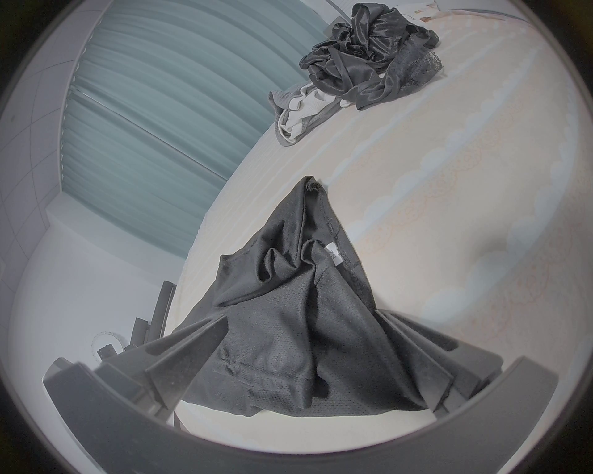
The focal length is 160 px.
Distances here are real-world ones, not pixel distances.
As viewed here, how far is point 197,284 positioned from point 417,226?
0.55 m

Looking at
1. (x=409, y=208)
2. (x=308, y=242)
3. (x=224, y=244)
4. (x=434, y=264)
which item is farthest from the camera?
(x=224, y=244)

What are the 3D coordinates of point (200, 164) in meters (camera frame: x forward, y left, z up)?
(1.325, 0.920, 0.713)

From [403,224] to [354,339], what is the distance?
0.07 meters

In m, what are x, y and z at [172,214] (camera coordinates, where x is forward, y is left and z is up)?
(1.602, 1.458, 0.269)

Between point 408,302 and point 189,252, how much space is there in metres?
1.33

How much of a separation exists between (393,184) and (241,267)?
0.586 ft

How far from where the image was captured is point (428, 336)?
0.175 feet

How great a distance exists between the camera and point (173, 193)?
1.44 m

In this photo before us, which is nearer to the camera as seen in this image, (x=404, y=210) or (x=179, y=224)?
(x=404, y=210)

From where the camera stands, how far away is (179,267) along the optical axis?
6.896ft

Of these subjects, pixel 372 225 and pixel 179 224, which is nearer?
pixel 372 225

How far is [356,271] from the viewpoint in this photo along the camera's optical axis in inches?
3.94

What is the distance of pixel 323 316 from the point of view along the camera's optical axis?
0.09m

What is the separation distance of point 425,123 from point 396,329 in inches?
6.43

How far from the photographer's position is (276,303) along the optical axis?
12.0 cm

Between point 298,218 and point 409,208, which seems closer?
point 409,208

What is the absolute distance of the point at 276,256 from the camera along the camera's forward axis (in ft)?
0.41

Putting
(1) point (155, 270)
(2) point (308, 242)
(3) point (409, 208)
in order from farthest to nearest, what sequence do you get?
1. (1) point (155, 270)
2. (2) point (308, 242)
3. (3) point (409, 208)

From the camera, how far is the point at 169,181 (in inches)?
52.91

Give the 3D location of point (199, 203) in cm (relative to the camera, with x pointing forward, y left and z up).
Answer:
(160.0, 107.8, 38.4)

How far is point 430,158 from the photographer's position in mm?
86

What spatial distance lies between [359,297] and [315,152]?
21.2cm
